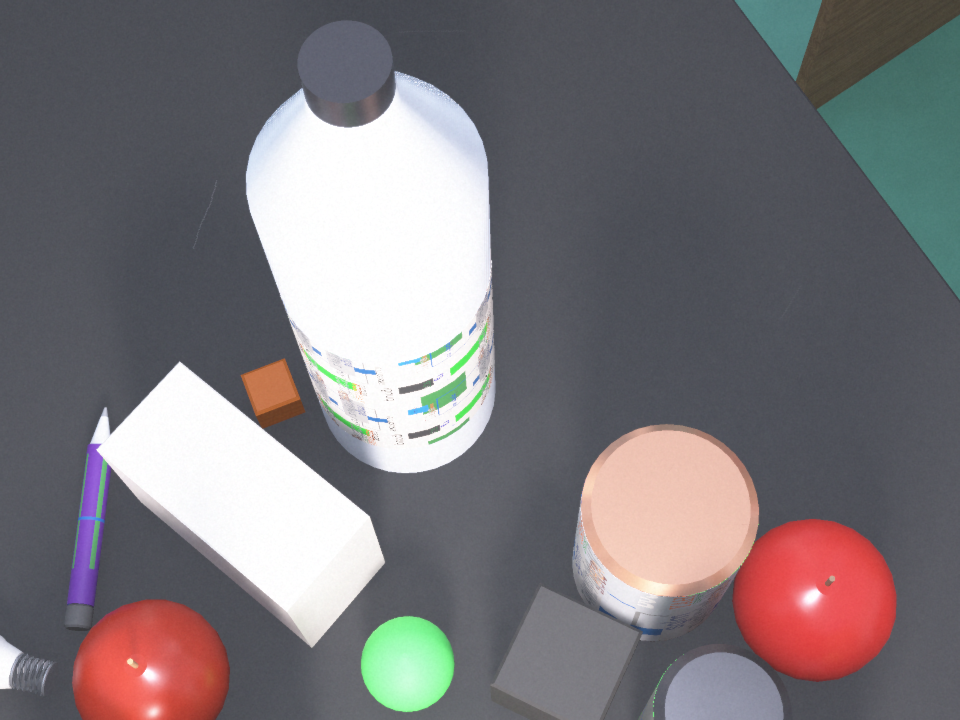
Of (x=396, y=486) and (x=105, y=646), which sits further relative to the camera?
(x=396, y=486)

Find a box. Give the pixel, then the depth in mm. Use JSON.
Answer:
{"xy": [245, 503], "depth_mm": 671}

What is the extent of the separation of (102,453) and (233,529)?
69mm

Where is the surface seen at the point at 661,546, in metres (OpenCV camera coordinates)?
(0.075, 0.077, 0.639)

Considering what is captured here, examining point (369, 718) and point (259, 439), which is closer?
point (259, 439)

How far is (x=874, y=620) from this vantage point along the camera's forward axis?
2.223 ft

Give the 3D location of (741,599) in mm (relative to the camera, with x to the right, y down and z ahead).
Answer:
(117, 107, 696)

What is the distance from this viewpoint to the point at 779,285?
797 millimetres

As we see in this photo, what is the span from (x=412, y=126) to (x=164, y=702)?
0.29 m

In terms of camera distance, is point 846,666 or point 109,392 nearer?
point 846,666

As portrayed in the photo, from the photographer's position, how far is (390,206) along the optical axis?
1.731 ft

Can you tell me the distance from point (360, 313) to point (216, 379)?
0.765ft

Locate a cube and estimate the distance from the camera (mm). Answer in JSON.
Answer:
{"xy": [273, 393], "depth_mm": 758}

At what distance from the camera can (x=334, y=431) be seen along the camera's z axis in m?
0.76

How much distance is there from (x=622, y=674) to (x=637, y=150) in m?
0.29

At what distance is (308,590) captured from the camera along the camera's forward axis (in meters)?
0.66

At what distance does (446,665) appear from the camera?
2.300ft

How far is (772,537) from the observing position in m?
0.70

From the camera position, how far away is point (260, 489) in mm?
673
